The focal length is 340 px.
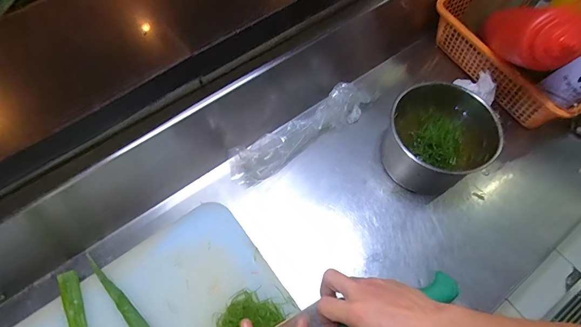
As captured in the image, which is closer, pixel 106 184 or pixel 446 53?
pixel 106 184

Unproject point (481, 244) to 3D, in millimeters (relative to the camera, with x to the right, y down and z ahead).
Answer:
(295, 125, 530)

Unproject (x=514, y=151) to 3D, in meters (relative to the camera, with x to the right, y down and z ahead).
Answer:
(0.408, -0.021, 0.626)

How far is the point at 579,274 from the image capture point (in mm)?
1249

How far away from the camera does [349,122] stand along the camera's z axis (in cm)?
61.4

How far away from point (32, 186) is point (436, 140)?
804mm

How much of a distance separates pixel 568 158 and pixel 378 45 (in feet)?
1.384

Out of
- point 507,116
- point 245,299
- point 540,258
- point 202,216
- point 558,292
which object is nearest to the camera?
point 245,299

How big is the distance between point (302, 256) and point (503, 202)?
1.156 ft

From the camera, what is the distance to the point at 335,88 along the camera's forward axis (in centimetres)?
59.4

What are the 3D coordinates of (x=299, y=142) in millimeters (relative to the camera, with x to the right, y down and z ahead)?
(16, -35, 569)

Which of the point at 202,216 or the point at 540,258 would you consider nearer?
the point at 202,216

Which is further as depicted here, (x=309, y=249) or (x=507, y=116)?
(x=507, y=116)

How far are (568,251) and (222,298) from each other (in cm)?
137.2

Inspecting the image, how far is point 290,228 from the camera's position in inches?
22.70

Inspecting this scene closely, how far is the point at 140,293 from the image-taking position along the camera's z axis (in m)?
0.459

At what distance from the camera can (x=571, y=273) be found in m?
1.249

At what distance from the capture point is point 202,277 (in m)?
0.471

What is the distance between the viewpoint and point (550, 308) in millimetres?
1216

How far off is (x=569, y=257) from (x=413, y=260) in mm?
1142

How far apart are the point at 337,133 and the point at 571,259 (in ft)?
3.995

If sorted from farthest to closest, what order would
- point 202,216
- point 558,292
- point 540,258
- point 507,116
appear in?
point 558,292 > point 507,116 > point 540,258 > point 202,216

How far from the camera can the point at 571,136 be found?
611 millimetres
